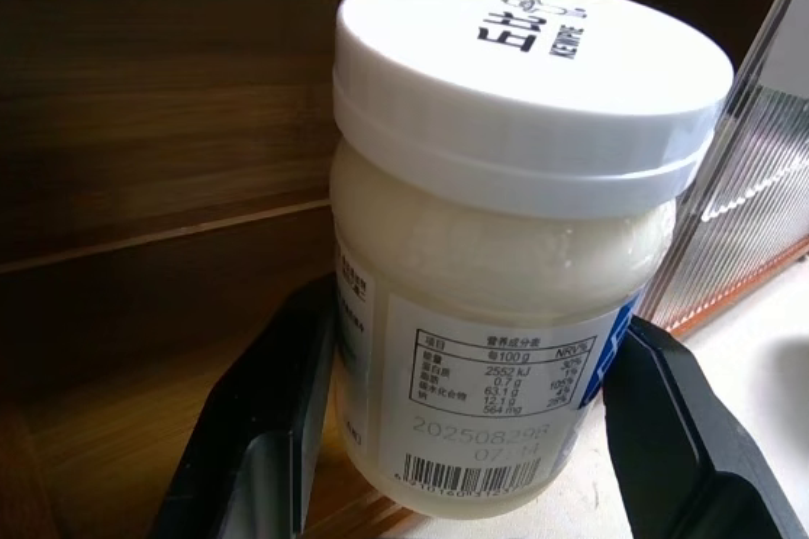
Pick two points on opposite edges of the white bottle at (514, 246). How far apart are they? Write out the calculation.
Physical span ≈ 4.4 cm
Edges: (338, 242), (664, 251)
Apparent span = √((664 − 338)² + (251 − 242)²) = 326 px
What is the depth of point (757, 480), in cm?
6.7
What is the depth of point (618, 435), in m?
0.10
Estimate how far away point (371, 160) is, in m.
0.07
